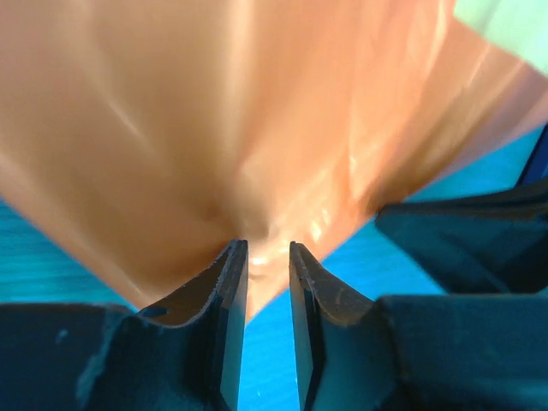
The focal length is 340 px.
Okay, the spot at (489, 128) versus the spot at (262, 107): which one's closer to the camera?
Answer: the spot at (262, 107)
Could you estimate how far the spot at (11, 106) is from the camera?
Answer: 8.9 cm
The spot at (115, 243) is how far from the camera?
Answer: 12.1 cm
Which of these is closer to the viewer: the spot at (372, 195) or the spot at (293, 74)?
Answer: the spot at (293, 74)
